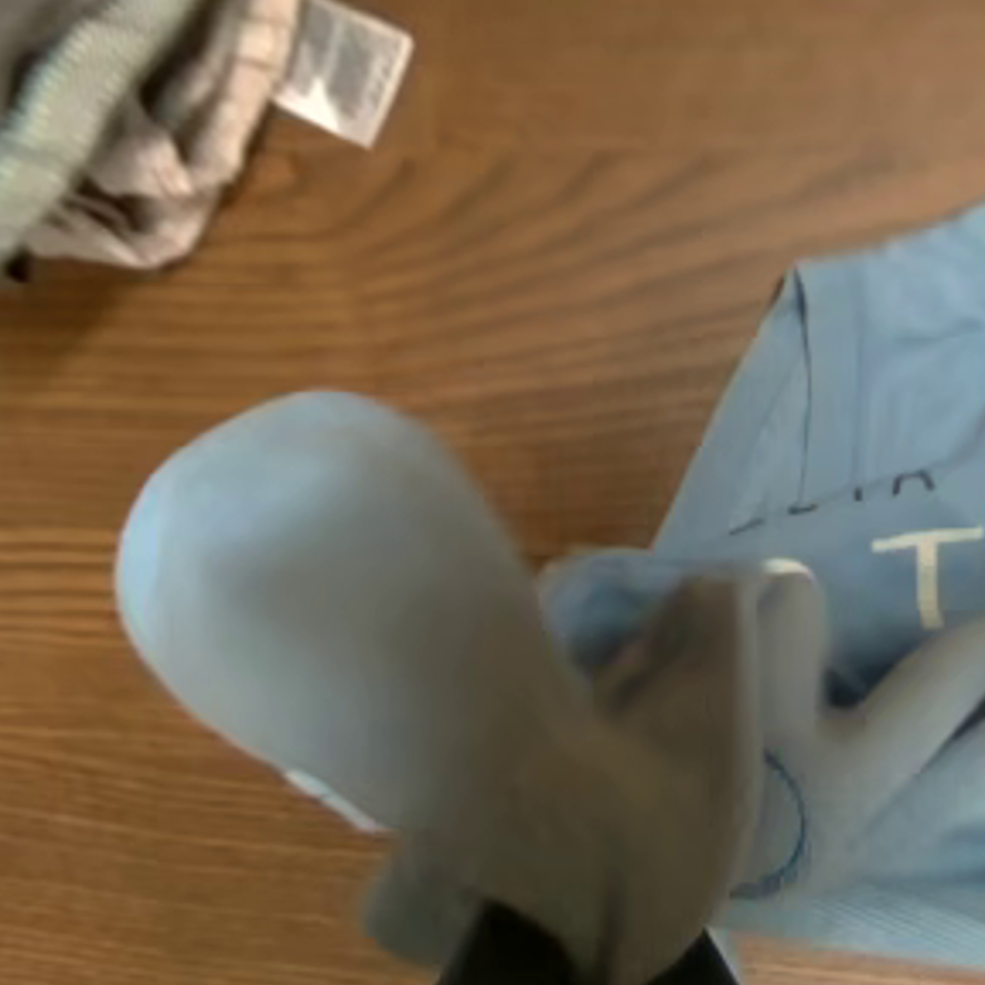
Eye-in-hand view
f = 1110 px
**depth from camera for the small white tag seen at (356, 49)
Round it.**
It's roughly 14in from the lens.

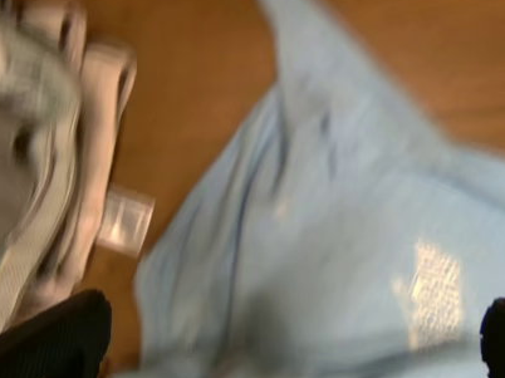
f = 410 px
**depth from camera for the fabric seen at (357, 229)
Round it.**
It's roughly 13in from the lens.

